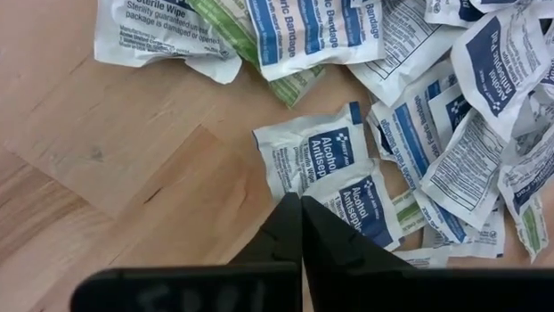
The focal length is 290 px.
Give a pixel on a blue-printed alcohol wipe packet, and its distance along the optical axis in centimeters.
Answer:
[312,156], 12.0 centimeters

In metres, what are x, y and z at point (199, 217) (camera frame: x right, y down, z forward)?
(-0.032, 0.025, 0.117)

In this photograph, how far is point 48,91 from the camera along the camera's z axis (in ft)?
0.309

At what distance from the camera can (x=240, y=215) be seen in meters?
0.122

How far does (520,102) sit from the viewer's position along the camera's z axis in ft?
0.424

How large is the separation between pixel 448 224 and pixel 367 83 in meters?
0.083

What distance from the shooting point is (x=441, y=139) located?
0.126 m

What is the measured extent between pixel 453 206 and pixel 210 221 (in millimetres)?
113

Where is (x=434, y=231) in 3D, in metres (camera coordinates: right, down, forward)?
(0.079, 0.038, 0.144)

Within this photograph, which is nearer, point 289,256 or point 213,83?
point 289,256

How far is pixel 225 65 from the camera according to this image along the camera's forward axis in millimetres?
102

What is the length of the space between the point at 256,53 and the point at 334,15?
0.032 meters

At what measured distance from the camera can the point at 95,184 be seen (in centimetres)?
10.4

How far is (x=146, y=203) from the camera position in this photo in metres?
0.110

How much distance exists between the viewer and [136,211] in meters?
0.110

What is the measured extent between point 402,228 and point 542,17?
113mm

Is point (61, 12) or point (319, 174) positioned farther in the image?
point (319, 174)
